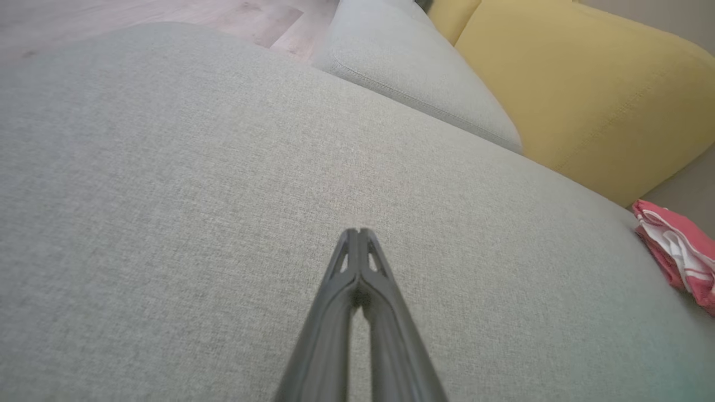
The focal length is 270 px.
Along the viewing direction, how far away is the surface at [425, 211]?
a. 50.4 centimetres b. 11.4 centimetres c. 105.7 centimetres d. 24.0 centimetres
d. 24.0 centimetres
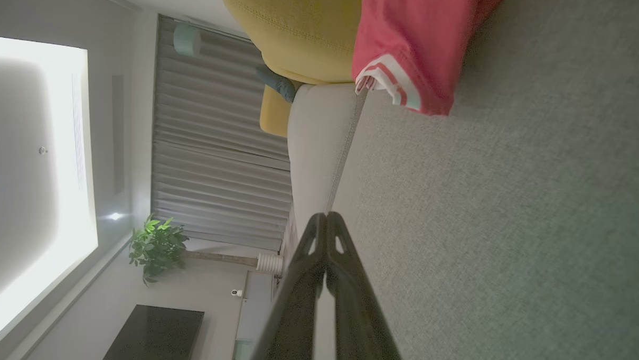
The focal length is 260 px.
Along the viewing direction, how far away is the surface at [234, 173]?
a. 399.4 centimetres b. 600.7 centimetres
a. 399.4 centimetres
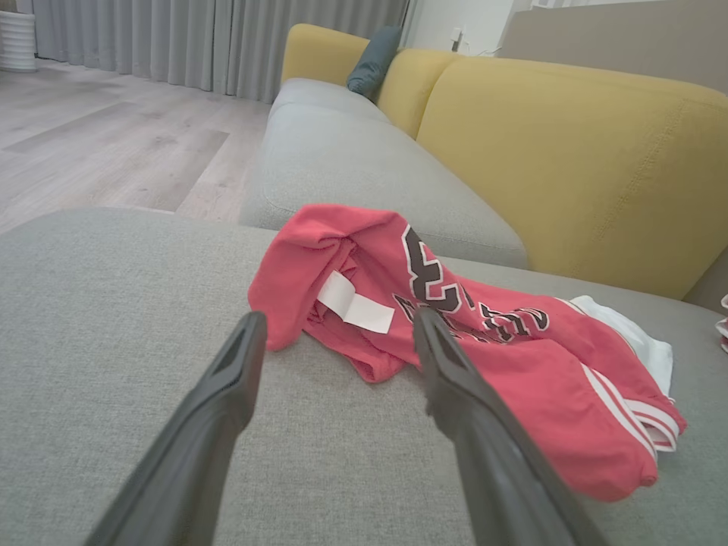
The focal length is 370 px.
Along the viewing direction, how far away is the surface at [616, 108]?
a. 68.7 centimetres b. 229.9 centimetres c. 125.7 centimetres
a. 68.7 centimetres
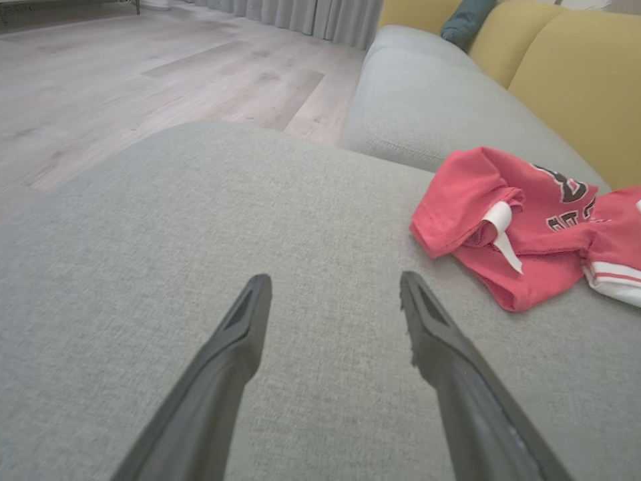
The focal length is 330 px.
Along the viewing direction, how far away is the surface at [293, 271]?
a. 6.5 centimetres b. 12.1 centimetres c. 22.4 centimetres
c. 22.4 centimetres
